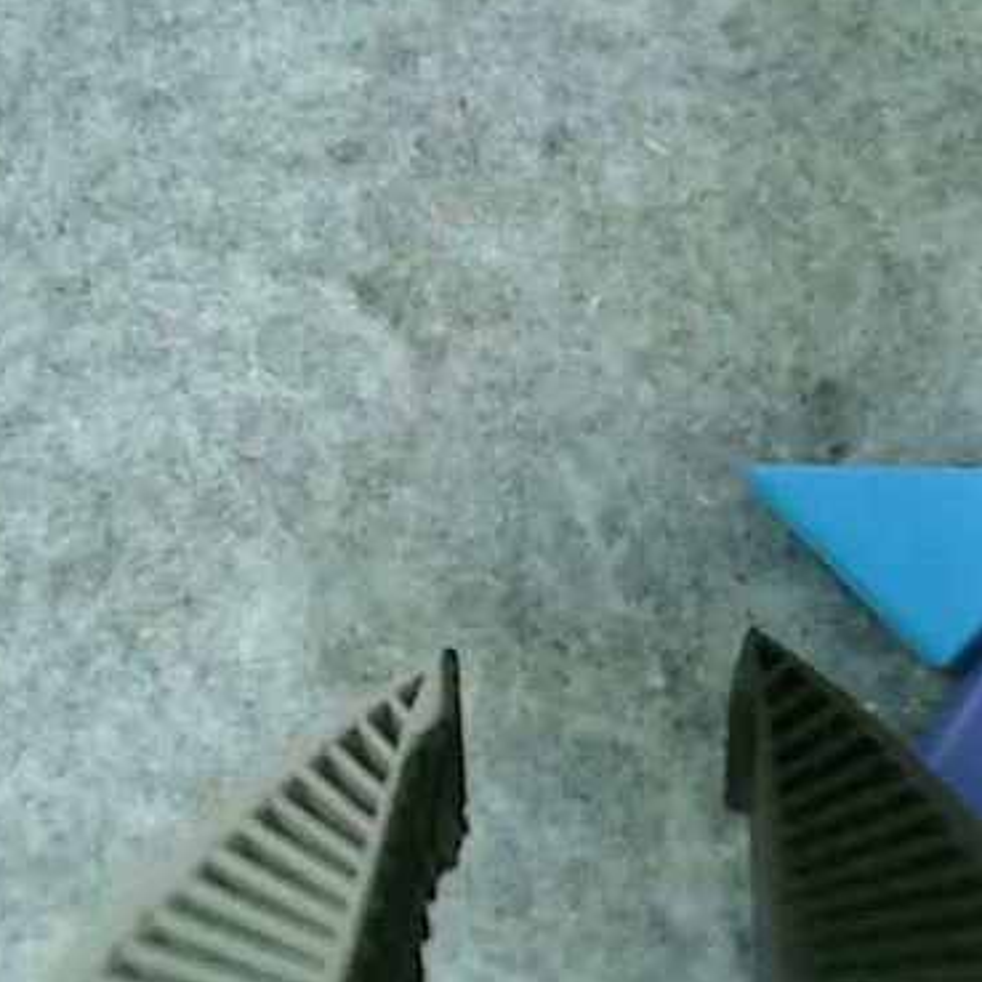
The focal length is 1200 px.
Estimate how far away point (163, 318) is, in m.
0.161
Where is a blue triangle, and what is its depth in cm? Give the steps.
Position in the image: (935, 546)
Opposite edges: (934, 663), (938, 467)
Apparent size = √((938 − 934)² + (663 − 467)²) = 196 px
Real size ≈ 2.4 cm
Distance = focal length × real size / apparent size = 1200 × 2.4 / 196 = 14.7 cm
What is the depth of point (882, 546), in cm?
14.8
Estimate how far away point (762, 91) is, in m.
0.167
